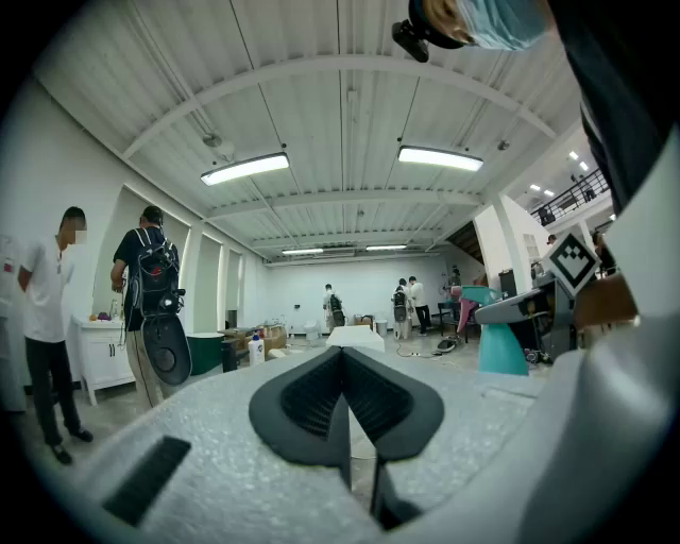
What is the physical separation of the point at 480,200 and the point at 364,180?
98.37 inches

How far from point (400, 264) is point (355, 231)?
2.045 m

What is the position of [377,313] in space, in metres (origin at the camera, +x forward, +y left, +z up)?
(4.878, -1.166, -1.401)

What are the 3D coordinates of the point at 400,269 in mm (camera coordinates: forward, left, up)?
(5092, -1954, 10)

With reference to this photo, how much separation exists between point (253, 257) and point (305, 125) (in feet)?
13.686

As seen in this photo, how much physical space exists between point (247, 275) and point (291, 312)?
5.964 feet

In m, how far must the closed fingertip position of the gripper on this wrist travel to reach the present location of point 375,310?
5.074

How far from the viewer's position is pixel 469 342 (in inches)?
106.02

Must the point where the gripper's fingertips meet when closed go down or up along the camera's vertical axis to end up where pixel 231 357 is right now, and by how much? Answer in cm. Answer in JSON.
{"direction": "down", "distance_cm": 27.2}

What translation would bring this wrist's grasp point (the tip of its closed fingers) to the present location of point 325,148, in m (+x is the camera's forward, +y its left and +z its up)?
(1.635, 0.199, 1.599)

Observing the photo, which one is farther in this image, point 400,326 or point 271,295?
point 271,295

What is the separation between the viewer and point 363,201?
8.481 ft

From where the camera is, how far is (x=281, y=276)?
518.6 centimetres

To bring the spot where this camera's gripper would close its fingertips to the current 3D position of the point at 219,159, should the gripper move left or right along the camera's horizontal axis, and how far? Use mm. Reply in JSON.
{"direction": "left", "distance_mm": 1651}

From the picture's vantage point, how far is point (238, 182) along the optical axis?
6.908 feet

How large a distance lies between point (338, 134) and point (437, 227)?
368.2 centimetres

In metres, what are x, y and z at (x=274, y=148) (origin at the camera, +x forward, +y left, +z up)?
(1.632, 0.823, 1.517)

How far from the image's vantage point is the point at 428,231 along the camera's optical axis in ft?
13.672

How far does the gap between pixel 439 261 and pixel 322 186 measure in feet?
15.641

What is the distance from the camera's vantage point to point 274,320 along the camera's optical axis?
133.61 inches

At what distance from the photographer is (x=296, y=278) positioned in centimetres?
516.3

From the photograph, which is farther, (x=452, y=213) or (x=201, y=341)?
(x=452, y=213)

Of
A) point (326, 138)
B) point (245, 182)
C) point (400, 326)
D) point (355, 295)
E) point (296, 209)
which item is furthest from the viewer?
point (355, 295)

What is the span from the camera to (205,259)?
2876mm

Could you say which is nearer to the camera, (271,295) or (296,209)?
(296,209)

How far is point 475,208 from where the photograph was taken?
9.137 feet

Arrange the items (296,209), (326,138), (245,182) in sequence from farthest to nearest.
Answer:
(296,209)
(245,182)
(326,138)
